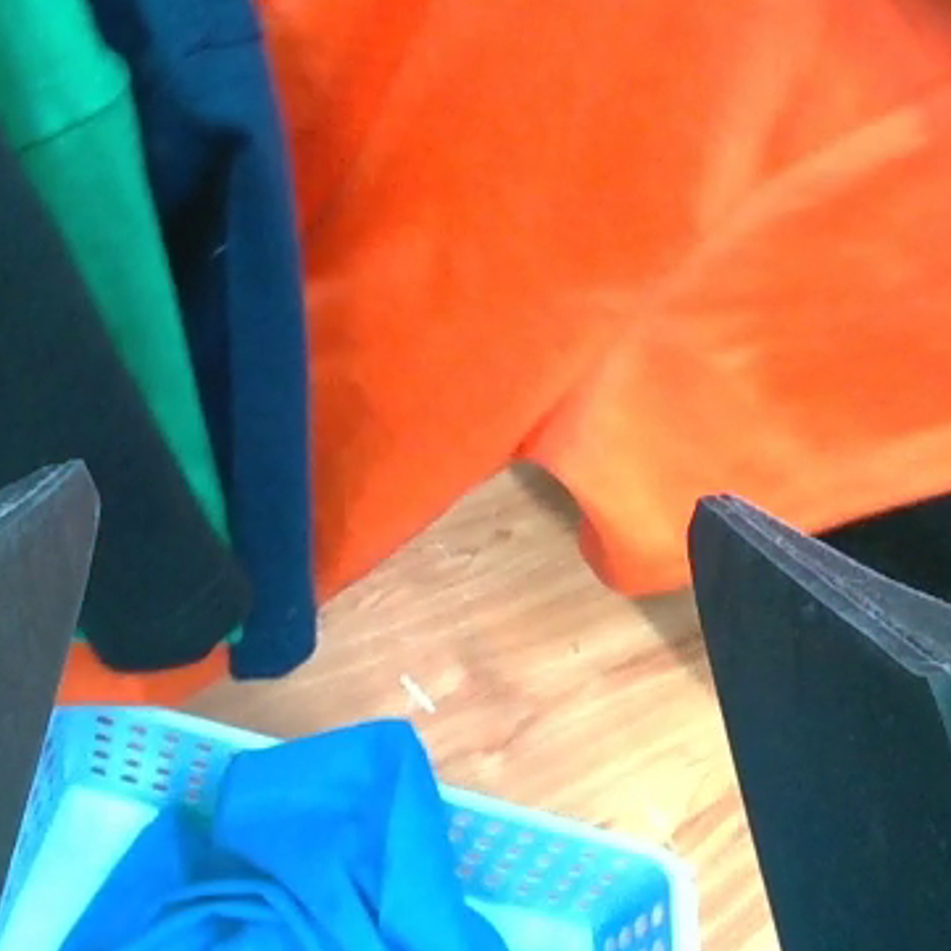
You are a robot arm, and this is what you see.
Trimming one side off the image so that the part of the orange t-shirt at 670,151 is cut out, which side goes, the left or right? -> right
Which vertical rule-of-thirds line is the orange t-shirt at 670,151 farther from: right or left? -> left
Sliding the blue garment at 312,894 straight sideways out of the frame, which way is the longer trip, left or right? -> right
